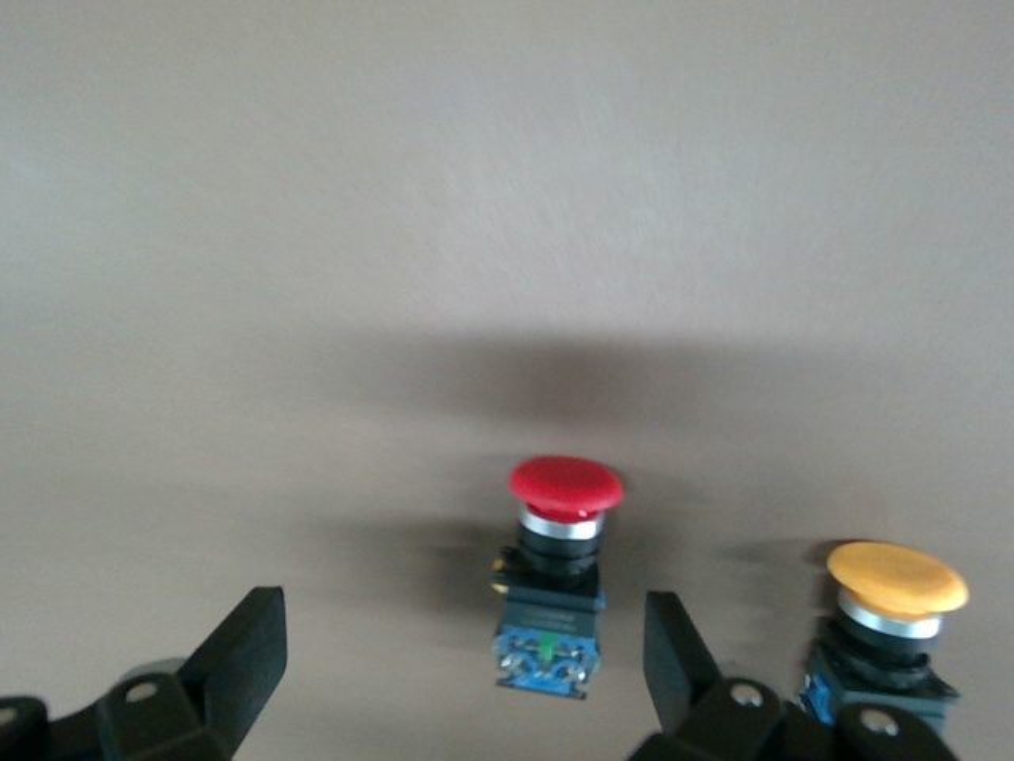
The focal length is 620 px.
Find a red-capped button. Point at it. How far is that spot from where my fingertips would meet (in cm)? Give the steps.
Where the fingertips would meet: at (470, 606), depth ~ 16.4 cm
Red-capped button: at (564, 490), depth ~ 20.1 cm
Forward = object depth - fingertip depth = 20.1 - 16.4 = 3.7 cm
Right of the fingertips ~ 2.8 cm
Down from the fingertips ~ -2.5 cm
Total distance = sqrt(forward**2 + right**2 + down**2) = sqrt(3.7**2 + 2.8**2 + (-2.5)**2) = 5.3 cm
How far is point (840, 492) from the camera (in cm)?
21.5
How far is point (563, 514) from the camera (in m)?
0.201
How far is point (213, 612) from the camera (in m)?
0.254
